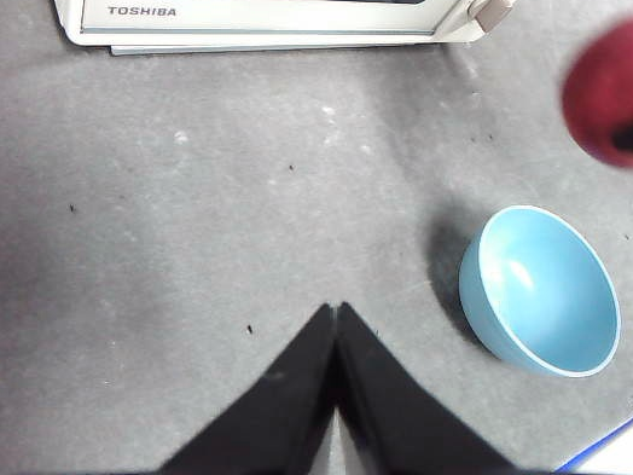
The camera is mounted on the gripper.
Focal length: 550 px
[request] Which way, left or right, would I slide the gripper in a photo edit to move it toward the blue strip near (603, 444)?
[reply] right
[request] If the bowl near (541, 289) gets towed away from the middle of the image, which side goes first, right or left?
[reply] right
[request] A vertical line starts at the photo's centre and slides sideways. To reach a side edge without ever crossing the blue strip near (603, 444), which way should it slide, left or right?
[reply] left
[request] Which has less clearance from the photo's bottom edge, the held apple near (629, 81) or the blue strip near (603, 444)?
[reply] the blue strip
